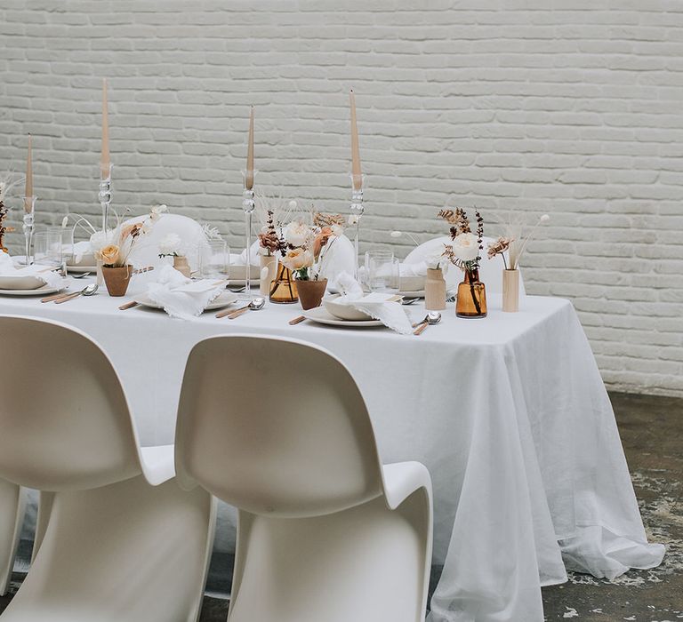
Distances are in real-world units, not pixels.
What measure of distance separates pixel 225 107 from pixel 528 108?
1.65 meters

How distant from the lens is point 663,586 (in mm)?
2654

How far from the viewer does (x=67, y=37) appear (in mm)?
5590

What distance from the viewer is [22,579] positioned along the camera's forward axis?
2.68 m

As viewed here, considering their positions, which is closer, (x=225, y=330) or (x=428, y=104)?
(x=225, y=330)

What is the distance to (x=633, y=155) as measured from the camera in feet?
15.5

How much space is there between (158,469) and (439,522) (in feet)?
2.25

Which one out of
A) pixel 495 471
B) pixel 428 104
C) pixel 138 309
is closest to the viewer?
pixel 495 471

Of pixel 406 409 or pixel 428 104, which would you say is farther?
pixel 428 104

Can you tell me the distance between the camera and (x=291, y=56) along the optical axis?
520cm

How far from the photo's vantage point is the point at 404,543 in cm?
217

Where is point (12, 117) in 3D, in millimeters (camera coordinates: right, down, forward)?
(-1941, -1140, 5754)

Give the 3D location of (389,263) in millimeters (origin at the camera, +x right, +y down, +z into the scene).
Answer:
(131, -128, 2631)

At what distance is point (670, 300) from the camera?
4793 mm

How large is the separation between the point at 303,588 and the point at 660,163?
327 centimetres

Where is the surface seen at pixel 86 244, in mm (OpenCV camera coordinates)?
(-892, -232, 3420)

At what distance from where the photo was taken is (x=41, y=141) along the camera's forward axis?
226 inches

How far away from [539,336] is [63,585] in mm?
1322

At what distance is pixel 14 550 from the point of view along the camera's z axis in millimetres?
2615

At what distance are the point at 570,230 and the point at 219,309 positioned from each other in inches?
106

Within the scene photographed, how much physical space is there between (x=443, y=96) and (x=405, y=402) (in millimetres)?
3002

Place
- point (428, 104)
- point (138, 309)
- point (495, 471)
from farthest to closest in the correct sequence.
point (428, 104) > point (138, 309) > point (495, 471)

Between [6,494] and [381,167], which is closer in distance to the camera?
[6,494]
